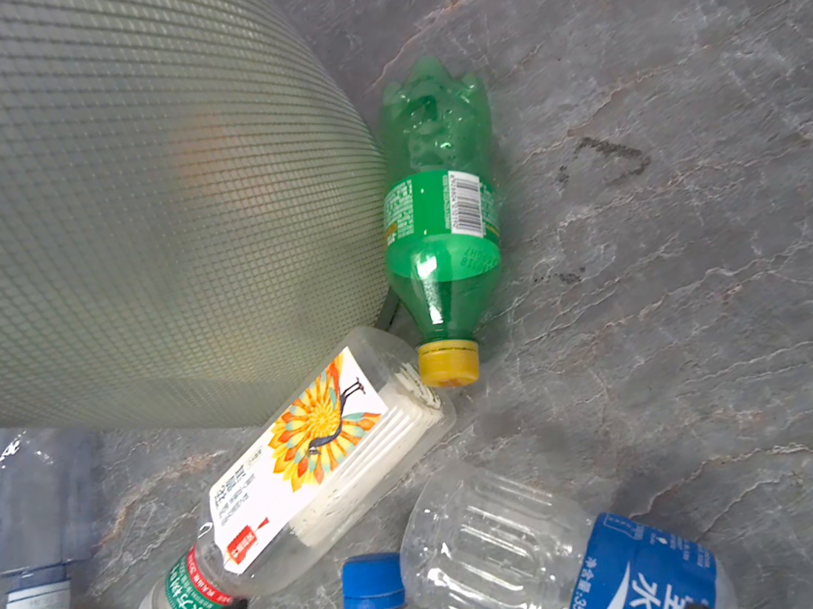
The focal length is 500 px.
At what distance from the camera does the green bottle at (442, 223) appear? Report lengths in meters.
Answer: 0.240 meters.
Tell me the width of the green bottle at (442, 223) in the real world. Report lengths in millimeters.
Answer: 56 millimeters.
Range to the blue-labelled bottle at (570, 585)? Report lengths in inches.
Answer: 7.5 inches.
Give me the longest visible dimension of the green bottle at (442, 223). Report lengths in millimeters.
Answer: 170 millimeters.
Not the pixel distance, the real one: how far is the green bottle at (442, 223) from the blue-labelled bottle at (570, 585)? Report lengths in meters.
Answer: 0.159 meters.
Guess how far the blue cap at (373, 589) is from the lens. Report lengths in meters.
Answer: 0.234 meters.
